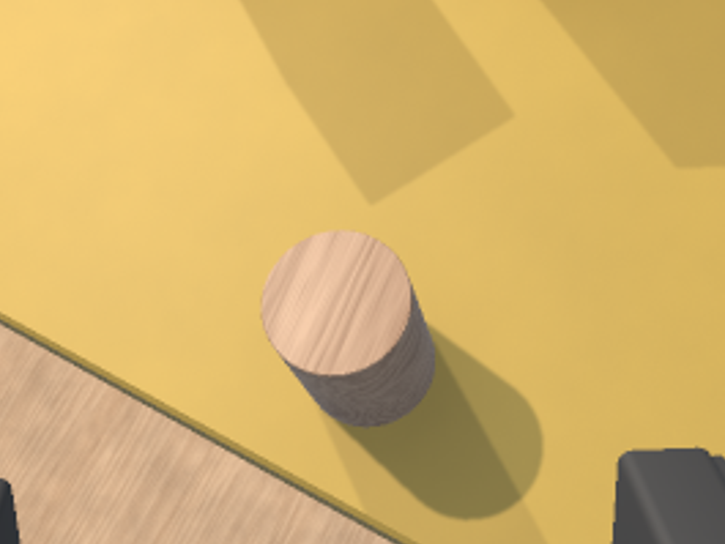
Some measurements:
depth at the cylinder near <348, 326>: 34.6 cm.
point <39, 493> camera depth: 126.8 cm.
greater camera distance (point <444, 241>, point <132, 507>): Point <132, 507>.
Distance (point <444, 241>, the cylinder near <348, 326>): 8.1 cm.
point <149, 228> depth value: 43.6 cm.
